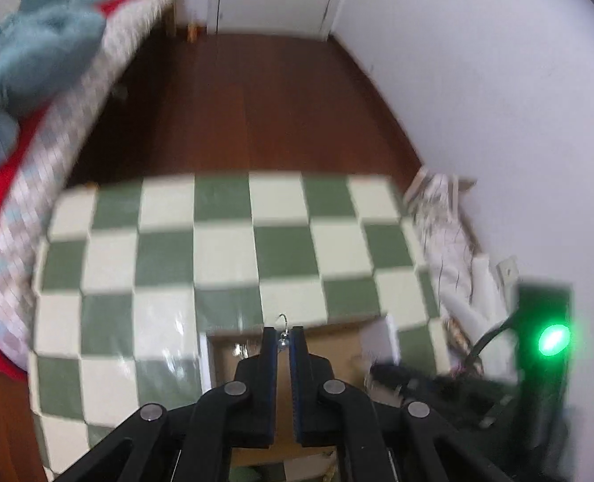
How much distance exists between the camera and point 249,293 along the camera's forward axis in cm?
30.7

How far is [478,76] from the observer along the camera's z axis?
0.688 metres

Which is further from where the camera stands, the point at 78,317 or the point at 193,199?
the point at 193,199

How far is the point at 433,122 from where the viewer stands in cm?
98.9

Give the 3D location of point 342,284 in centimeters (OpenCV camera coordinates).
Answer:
(5.8, 5.5, 33.9)

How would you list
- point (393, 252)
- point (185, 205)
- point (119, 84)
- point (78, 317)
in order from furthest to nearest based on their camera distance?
point (119, 84) → point (393, 252) → point (185, 205) → point (78, 317)

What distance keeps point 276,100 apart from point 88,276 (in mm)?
1206

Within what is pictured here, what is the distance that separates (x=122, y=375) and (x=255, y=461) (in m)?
0.175

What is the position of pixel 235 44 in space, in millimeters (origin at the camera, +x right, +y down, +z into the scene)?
(-392, -1361, 1470)

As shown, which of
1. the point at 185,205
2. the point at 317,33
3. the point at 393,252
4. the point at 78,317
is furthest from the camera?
the point at 317,33

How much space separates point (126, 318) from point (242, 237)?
17.4cm

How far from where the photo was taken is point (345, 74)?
152.2 cm

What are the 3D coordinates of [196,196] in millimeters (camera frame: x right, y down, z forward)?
(-135, -63, 349)

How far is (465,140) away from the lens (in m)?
0.835

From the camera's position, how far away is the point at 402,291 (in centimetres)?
35.6

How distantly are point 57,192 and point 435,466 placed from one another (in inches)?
22.20

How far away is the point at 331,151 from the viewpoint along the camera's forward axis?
1.117 m

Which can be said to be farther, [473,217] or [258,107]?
[258,107]

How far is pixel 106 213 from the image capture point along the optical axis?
30.8 centimetres

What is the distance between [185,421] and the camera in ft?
0.200

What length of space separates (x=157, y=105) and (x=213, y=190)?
3.444 ft

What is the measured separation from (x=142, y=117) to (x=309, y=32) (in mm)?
1557
